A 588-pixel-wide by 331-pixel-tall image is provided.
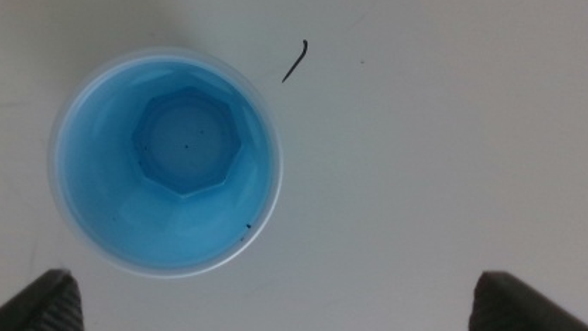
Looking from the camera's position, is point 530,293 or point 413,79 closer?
point 530,293

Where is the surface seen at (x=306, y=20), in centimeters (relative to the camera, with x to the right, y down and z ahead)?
(0.5, -6.1, 27.0)

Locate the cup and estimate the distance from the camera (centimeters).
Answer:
[167, 161], 27.0 centimeters

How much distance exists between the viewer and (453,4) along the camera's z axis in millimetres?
275

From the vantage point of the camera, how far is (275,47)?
0.270m

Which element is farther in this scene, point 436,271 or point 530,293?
point 436,271

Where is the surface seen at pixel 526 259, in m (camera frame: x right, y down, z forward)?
(0.101, 0.041, 0.292)

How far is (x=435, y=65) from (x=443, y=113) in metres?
0.021

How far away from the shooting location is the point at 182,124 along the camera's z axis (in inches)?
10.54

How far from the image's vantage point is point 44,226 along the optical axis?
26.9cm

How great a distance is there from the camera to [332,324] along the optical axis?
0.945ft

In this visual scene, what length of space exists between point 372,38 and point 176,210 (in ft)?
0.360

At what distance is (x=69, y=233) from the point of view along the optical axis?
0.889ft

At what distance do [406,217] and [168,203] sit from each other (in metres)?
0.104

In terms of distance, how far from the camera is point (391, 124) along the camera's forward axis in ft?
0.916

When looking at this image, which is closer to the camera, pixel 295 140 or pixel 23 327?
pixel 23 327

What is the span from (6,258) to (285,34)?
15.5 centimetres

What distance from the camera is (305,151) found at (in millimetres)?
277
